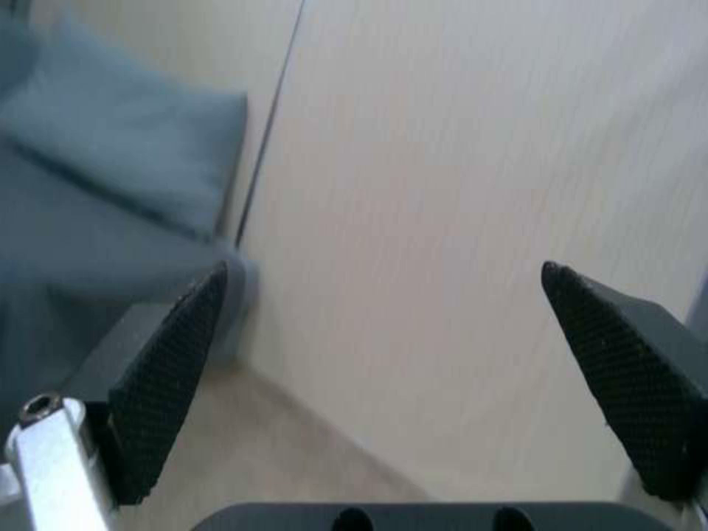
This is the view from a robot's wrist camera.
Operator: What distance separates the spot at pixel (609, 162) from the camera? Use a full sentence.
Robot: From the lens, the spot at pixel (609, 162) is about 92.8 cm away.
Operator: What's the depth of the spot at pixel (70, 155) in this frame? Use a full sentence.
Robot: The estimated depth of the spot at pixel (70, 155) from the camera is 102.8 cm.
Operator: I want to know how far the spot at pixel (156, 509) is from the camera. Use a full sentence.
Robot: The distance from the camera to the spot at pixel (156, 509) comes out to 68.0 cm.
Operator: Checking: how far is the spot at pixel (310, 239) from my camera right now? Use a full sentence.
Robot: The range from the camera to the spot at pixel (310, 239) is 120.8 cm.
